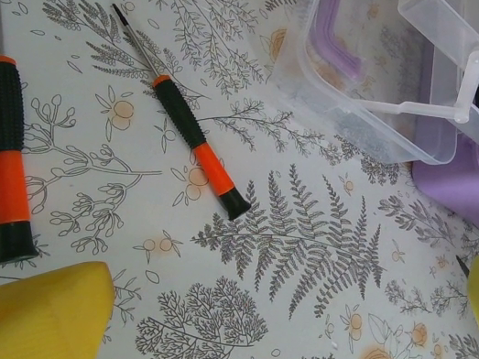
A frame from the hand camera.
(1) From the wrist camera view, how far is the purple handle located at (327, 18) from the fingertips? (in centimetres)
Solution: roughly 26.8cm
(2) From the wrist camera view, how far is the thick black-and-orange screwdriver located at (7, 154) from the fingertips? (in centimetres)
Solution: roughly 14.4cm
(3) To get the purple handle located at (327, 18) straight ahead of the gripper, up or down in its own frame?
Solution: up
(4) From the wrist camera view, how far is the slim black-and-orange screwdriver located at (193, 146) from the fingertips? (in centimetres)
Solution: roughly 13.5cm
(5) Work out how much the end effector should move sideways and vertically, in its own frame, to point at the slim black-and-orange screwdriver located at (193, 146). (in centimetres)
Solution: 5.5cm to the left, then 2.0cm down
